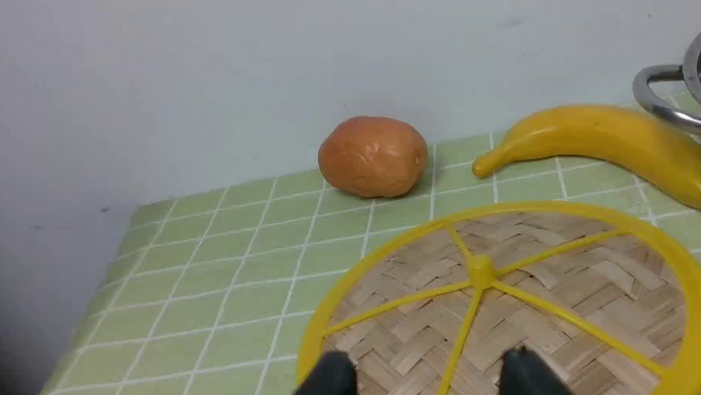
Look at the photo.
Please tell me the depth of the spot at pixel (120, 354) as seen from the camera. Give it in centimeters. No need to be exact. Digits only.
46
the camera and the spot at pixel (699, 148) less than 30 centimetres apart? Write 1 for yes and 0 for no.
0
distance from camera to the spot at pixel (691, 5) (centimeters)? No need to be exact. Digits only.
51
need distance the spot at pixel (131, 130) to the spot at pixel (699, 148)
Give it in centimeters. No need to be exact. Digits only.
44
When you look at this picture and think about how far things are from the camera, which would you say is nearer, the spot at pixel (310, 129) or the spot at pixel (580, 284)?
spot at pixel (580, 284)
camera to the spot at pixel (468, 375) distance pls
Give it in centimeters. No need to be exact. Digits only.
31
